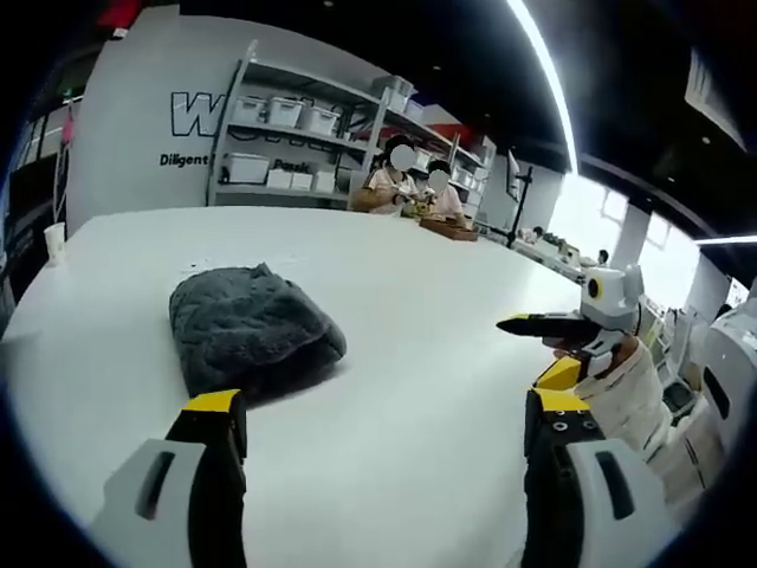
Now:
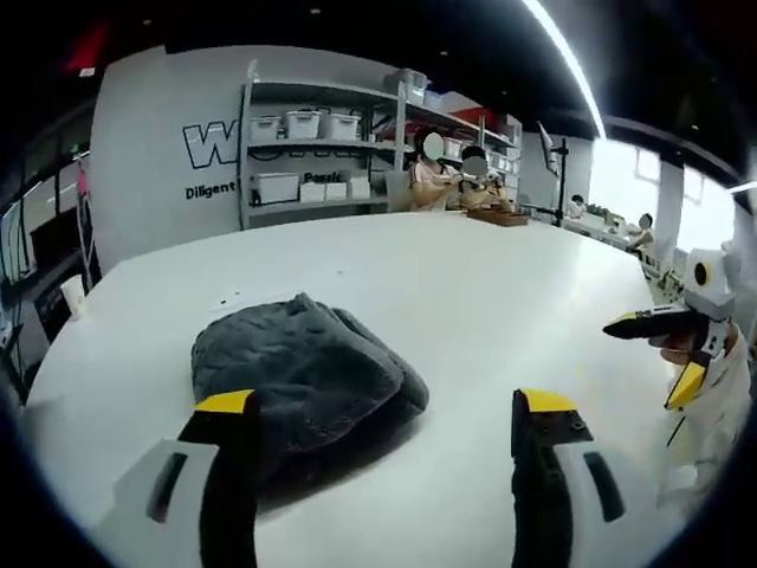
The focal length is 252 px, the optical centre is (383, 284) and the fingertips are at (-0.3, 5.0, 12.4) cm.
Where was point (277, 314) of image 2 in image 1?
[243, 275]
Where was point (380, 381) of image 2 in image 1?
[313, 323]
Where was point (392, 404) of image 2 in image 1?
[319, 344]
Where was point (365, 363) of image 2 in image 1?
[304, 310]
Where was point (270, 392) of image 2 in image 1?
[238, 321]
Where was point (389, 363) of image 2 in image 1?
[320, 315]
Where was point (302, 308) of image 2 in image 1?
[262, 273]
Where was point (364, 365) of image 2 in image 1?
[304, 310]
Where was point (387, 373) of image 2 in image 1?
[318, 320]
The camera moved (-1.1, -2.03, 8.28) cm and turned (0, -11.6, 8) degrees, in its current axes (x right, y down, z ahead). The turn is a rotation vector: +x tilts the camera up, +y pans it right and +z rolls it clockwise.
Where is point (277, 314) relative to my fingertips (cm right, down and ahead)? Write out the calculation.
Same point in image 1: (243, 275)
Lens distortion: too large to triangulate
Estimated depth ~ 23.6 cm
Right of the camera ~ -10.7 cm
Down from the camera ~ 3.0 cm
Offset = (right, down, depth) - fingertips = (-10.7, 3.0, 23.6) - (-0.3, 5.0, 12.4) = (-10.4, -2.0, 11.2) cm
Between the fingers? no
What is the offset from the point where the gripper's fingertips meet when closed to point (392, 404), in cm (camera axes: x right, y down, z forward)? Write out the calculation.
Same point in image 1: (319, 344)
Lens distortion: too large to triangulate
Estimated depth ~ 16.6 cm
Right of the camera ~ 0.6 cm
Down from the camera ~ 8.6 cm
Offset = (right, down, depth) - fingertips = (0.6, 8.6, 16.6) - (-0.3, 5.0, 12.4) = (0.9, 3.6, 4.2) cm
Between the fingers? no
